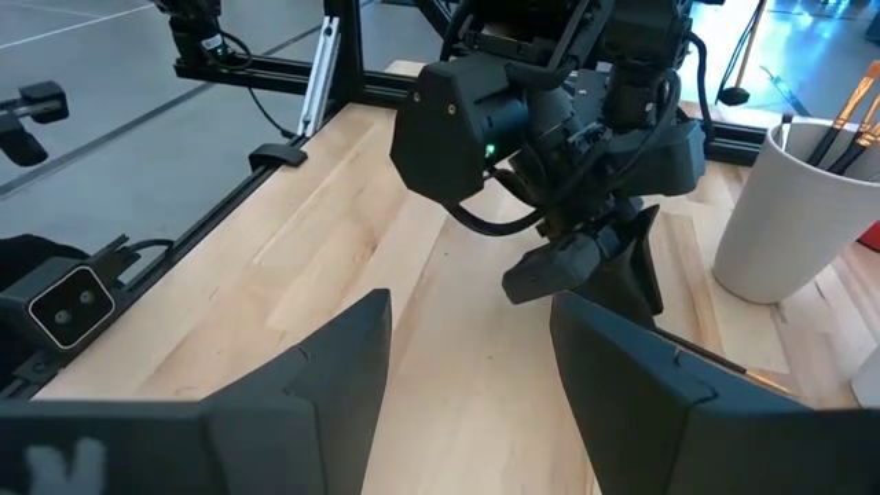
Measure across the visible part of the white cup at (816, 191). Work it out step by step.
Real size ≈ 13.3 cm
Edge pixels: (767, 302), (843, 131)
Apparent size = √((843 − 767)² + (302 − 131)²) = 187 px
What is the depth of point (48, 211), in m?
1.67
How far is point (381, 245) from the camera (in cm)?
39.1
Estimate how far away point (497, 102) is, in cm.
23.4
